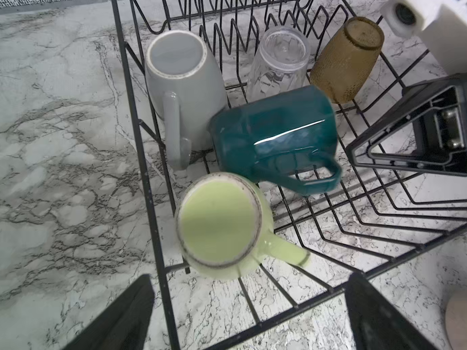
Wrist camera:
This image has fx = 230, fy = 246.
[request] how far till the fingertips are even with the rack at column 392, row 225
[reply] 0.156 m.
[request] How far sideways must you move the gripper to be aligned with the pale yellow-green mug at column 228, row 239?
[reply] Left: 0.010 m.
[request] what sideways move puts the gripper in line with the rack?
[reply] Right: 0.185 m.
[request] How far must the end effector travel sideways and vertically to aim directly at the dark teal mug at column 275, row 136?
[reply] Right: 0.024 m, up: 0.018 m.
[request] After going 0.01 m forward, am I still short of the pale yellow-green mug at column 228, row 239?
[reply] Yes.
[request] How far should the end effector advance along its axis to be level with the dark teal mug at column 275, row 136?
[reply] 0.109 m.
